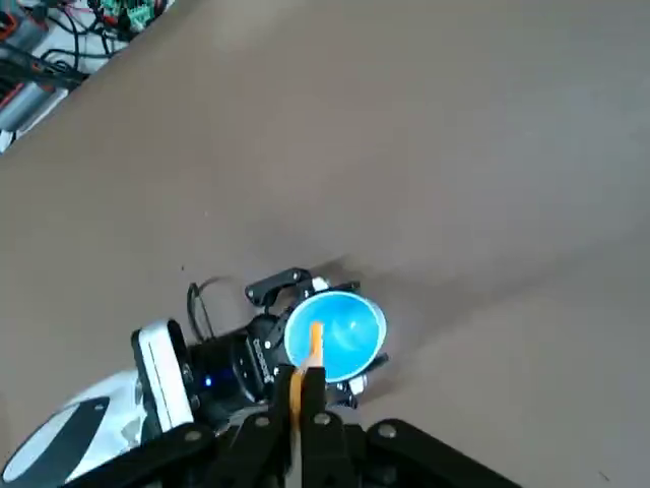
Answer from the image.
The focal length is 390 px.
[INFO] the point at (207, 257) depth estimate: 17.9 inches
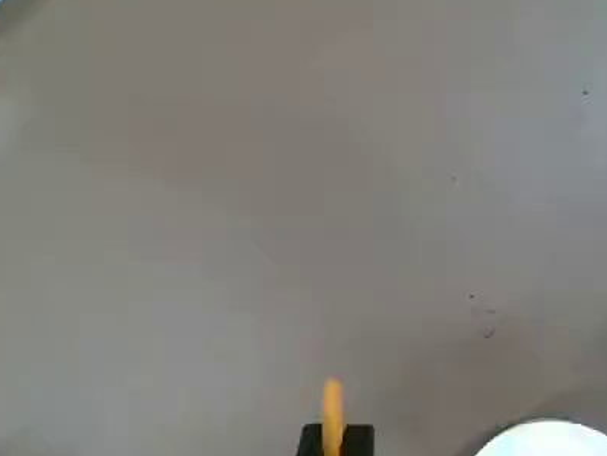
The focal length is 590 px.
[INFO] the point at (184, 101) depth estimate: 18.3 inches
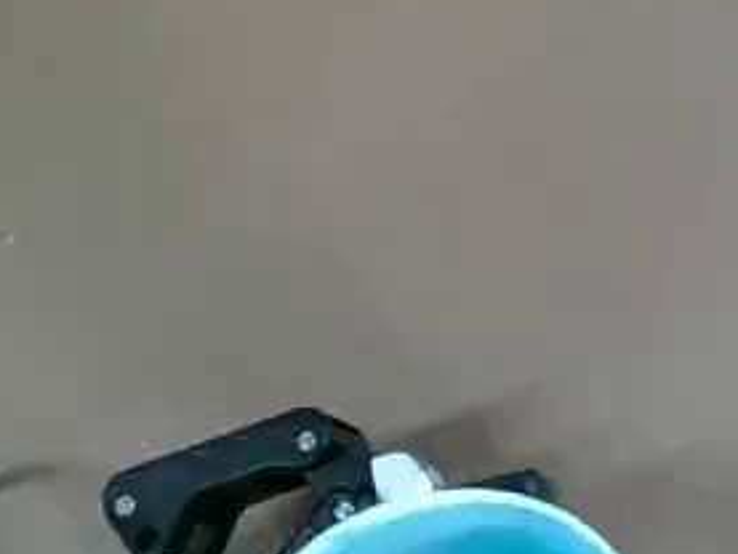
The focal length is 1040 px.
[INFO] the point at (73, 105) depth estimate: 14.5 inches
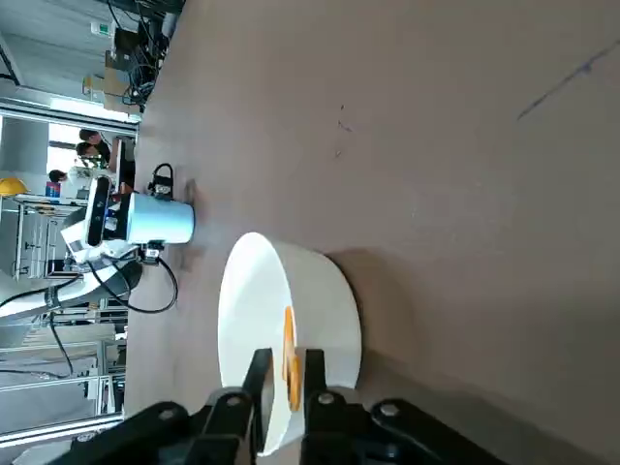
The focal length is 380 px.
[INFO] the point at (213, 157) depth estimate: 19.0 inches
